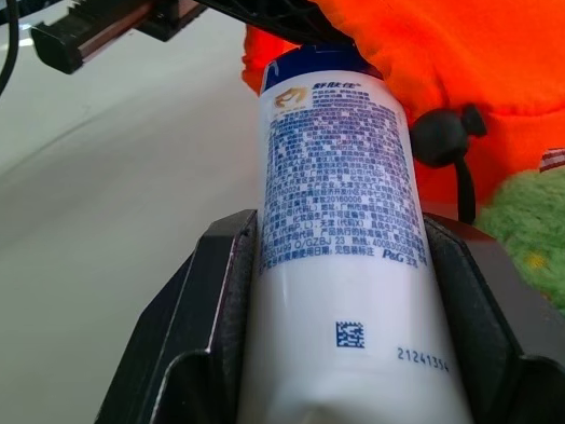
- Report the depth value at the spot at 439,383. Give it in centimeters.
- Depth: 6.1 cm.
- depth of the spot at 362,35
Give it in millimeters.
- I'd estimate 95 mm.
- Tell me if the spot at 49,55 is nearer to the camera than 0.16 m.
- Yes
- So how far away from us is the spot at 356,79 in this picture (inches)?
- It's roughly 3.9 in from the lens.
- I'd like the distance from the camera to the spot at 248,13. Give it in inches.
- 4.6 in.
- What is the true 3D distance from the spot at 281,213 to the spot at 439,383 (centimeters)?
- approx 3.8 cm
